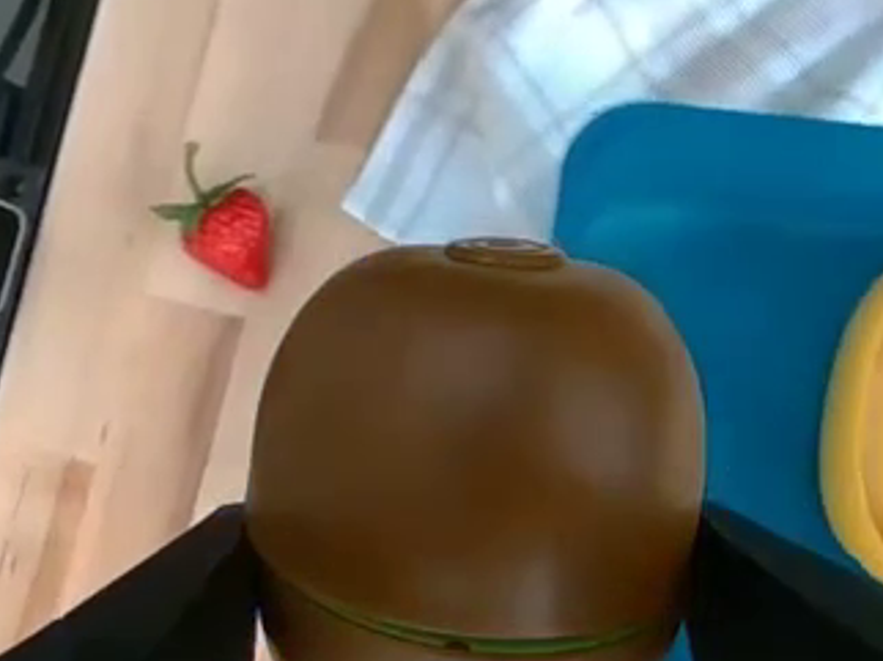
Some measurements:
To place a cup beside the teal rectangular plastic tupperware near (750,308) on the side away from the brown round kiwi near (478,555), should it go left or right of the teal rectangular plastic tupperware near (750,308) in the image?

Right

If someone denied that the teal rectangular plastic tupperware near (750,308) is farther from the camera than the brown round kiwi near (478,555), would they be wrong or right?

Wrong

Suppose the brown round kiwi near (478,555) and the teal rectangular plastic tupperware near (750,308) traded spots. Would the brown round kiwi near (478,555) then be farther from the camera than the teal rectangular plastic tupperware near (750,308)?

Yes

If the arm carries something sideways from the teal rectangular plastic tupperware near (750,308) to the brown round kiwi near (478,555), which direction does it move across the picture, left or right?

Left

